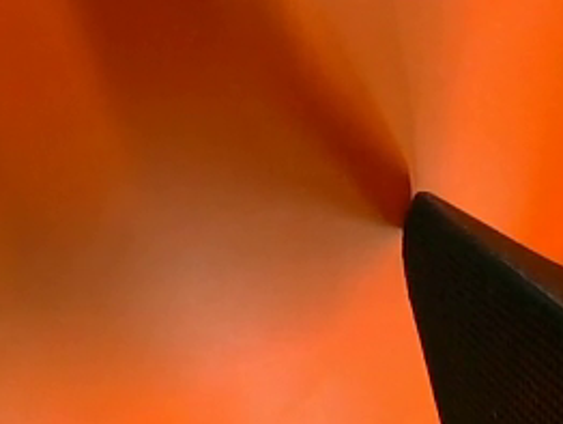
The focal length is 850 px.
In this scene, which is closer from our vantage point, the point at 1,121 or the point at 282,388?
the point at 1,121

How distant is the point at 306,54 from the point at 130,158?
2.9 cm

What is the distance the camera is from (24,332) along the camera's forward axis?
13.0 centimetres

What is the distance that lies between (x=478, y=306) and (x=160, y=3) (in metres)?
0.06

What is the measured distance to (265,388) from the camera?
15.1cm

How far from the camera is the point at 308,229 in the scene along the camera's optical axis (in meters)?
0.14

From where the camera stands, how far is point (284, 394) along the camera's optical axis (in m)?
0.15

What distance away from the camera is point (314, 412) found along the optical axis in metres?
0.16

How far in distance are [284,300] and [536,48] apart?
0.185 ft

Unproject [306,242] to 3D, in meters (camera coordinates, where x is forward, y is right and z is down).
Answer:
(0.137, 0.004, 0.005)

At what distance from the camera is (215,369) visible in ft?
0.48

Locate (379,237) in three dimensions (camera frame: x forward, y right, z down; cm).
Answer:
(14.2, 1.5, 0.4)

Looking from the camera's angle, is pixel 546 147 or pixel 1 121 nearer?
pixel 1 121

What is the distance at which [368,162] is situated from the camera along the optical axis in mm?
134

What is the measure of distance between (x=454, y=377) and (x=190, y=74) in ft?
0.18

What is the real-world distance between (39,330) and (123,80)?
0.04 metres

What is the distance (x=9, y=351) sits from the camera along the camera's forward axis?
13.1 cm

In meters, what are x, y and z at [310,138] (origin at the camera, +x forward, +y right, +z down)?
(0.128, 0.004, -0.011)

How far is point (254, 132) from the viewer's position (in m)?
0.12

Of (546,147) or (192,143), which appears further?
(546,147)

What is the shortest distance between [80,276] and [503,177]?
0.235 ft
